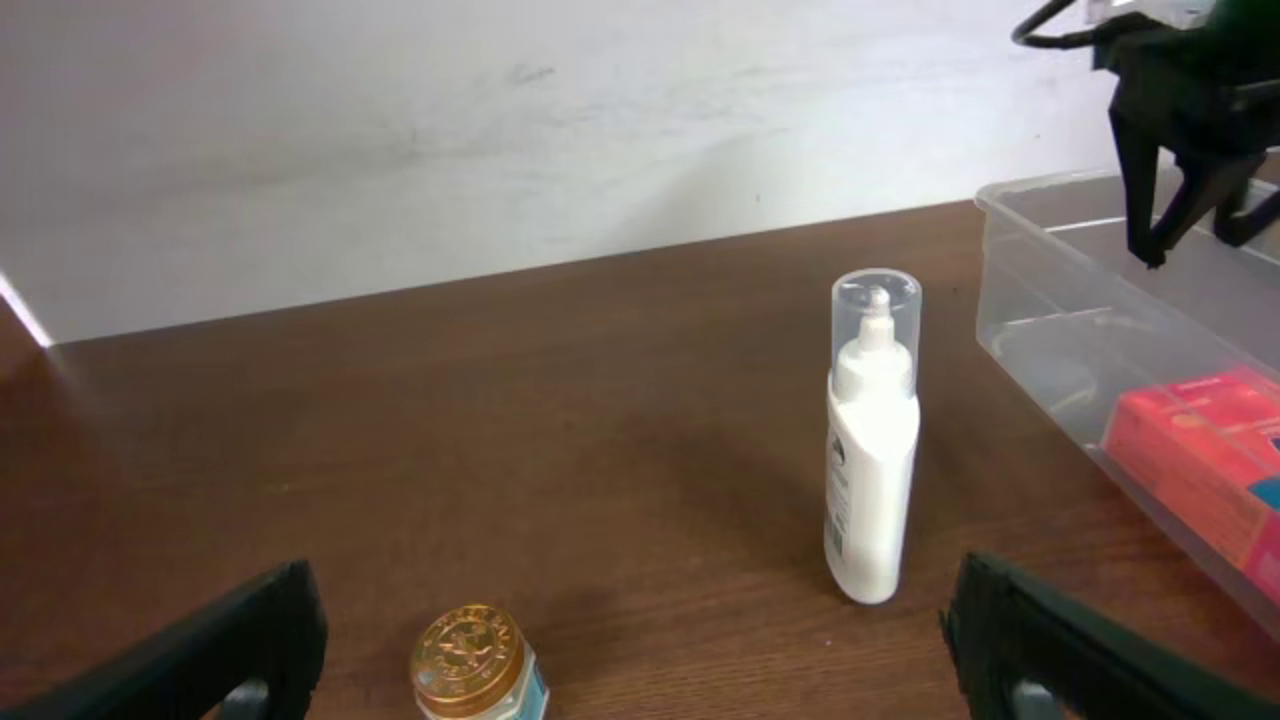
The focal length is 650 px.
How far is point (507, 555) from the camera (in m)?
0.33
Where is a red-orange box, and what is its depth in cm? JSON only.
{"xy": [1193, 431], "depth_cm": 26.2}
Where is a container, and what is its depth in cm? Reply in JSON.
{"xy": [1105, 329], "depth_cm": 30.0}
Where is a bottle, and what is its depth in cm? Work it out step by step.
Pixel: (873, 407)
Endpoints: (829, 435), (917, 437)
Size in the image = sqrt((917 - 829)**2 + (437 - 435)**2) = 88 px
Real size ~ 3.0 cm
Depth = focal length * real size / size in the image = 650 * 3.0 / 88 = 22.2 cm
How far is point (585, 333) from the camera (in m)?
0.51
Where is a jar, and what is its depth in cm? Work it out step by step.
Pixel: (473, 663)
Endpoints: (411, 662), (535, 662)
Size in the image = 535 - 411 = 124 px
Real size ~ 4.3 cm
Depth = focal length * real size / size in the image = 650 * 4.3 / 124 = 22.5 cm
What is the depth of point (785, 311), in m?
0.49
